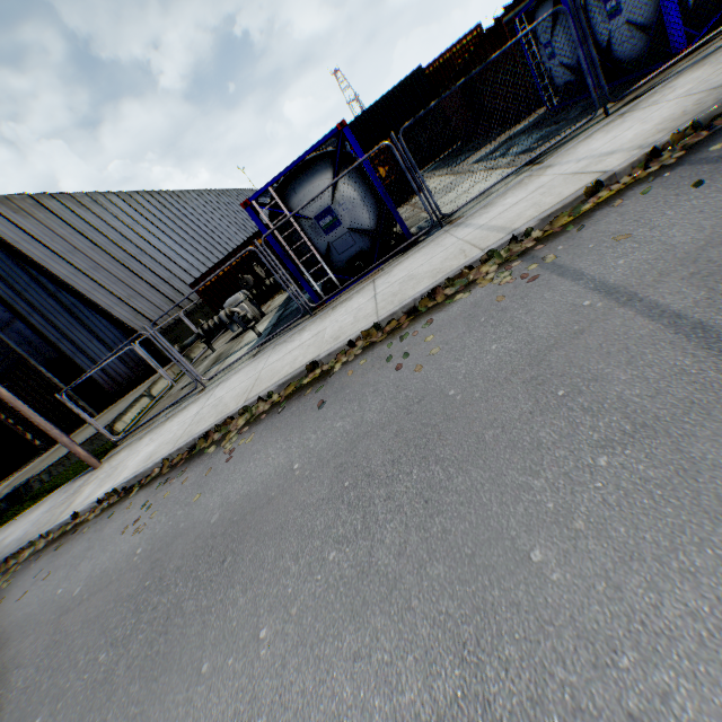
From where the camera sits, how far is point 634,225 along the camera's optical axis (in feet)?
12.6

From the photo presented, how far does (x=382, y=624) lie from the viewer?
2.06 metres

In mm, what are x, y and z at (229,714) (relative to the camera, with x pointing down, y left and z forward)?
(2139, 795, 2184)

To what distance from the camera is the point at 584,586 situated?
165 cm

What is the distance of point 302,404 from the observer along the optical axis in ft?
17.7

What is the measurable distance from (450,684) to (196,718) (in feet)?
5.83

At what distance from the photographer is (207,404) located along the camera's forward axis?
328 inches

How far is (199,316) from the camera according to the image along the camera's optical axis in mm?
22766

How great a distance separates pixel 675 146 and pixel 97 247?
969 inches

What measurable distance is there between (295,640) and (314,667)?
26cm

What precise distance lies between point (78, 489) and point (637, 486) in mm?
12058

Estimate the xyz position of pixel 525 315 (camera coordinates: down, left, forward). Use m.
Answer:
(-0.47, -1.69, 3.72)

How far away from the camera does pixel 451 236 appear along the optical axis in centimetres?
716

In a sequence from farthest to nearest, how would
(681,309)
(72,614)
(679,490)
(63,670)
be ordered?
1. (72,614)
2. (63,670)
3. (681,309)
4. (679,490)

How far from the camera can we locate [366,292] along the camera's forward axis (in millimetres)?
7703

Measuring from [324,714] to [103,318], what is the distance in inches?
818

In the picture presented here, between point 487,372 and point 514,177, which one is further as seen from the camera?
point 514,177

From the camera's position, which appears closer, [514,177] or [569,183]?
[569,183]

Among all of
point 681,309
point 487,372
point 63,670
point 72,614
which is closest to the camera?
point 681,309

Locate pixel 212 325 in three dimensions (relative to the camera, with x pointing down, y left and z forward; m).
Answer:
(-1.11, 4.61, 11.23)

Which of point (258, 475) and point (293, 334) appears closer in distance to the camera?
point (258, 475)

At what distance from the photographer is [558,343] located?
3.06m

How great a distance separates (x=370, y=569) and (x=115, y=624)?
3.19m
